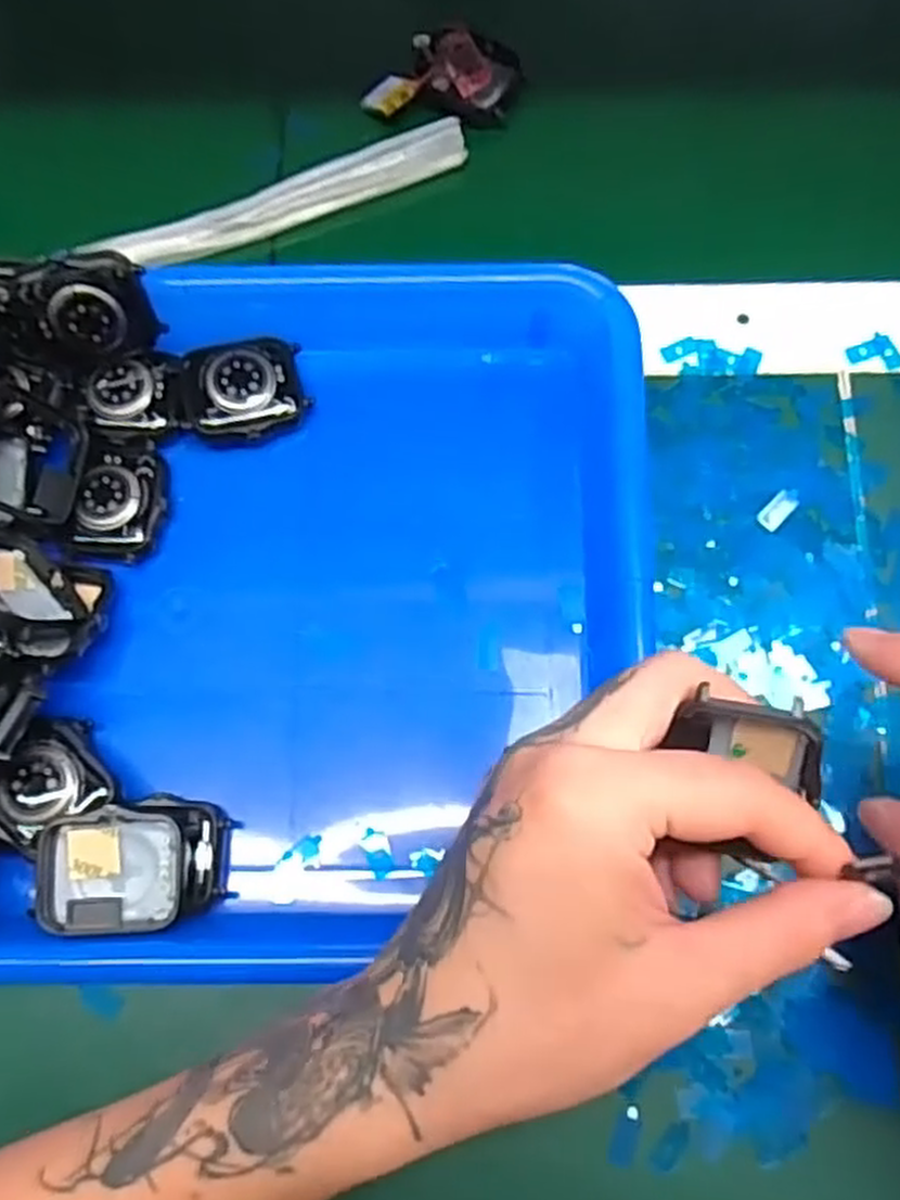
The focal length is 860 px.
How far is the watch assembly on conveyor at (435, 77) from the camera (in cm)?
36.7
